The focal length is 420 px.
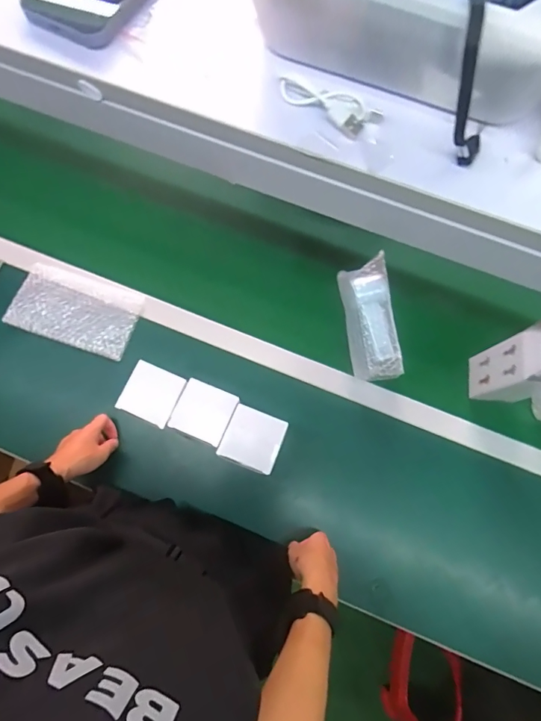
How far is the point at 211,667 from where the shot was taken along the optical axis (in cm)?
29.9

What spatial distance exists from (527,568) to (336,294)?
549mm

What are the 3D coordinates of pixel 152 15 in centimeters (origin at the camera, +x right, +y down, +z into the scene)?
(-8.9, -26.0, 31.5)

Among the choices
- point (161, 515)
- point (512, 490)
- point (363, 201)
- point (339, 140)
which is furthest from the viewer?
point (512, 490)

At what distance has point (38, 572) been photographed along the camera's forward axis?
0.971 ft

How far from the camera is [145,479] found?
685 millimetres

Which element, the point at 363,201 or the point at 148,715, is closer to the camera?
the point at 148,715

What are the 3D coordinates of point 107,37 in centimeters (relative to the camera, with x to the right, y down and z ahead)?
(-12.3, -24.3, 31.5)

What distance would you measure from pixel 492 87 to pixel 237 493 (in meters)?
0.619

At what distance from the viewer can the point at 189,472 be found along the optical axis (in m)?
0.696

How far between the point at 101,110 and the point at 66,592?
1.208 ft

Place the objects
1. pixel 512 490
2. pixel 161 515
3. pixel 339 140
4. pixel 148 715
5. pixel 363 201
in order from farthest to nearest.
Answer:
pixel 512 490, pixel 161 515, pixel 363 201, pixel 339 140, pixel 148 715

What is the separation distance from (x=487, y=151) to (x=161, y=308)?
0.582 m

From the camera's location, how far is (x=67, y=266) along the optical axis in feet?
2.523

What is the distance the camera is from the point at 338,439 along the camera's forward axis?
2.362 feet

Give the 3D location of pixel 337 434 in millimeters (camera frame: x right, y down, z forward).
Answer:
(115, 127, 722)

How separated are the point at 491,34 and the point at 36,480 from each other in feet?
1.999

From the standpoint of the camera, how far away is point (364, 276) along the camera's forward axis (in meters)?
0.719

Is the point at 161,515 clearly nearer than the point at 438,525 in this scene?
Yes

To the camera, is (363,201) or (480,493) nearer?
(363,201)

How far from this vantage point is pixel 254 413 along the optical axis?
541 mm

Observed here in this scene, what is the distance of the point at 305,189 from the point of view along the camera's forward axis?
1.068 feet

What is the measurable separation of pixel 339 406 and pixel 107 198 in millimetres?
590
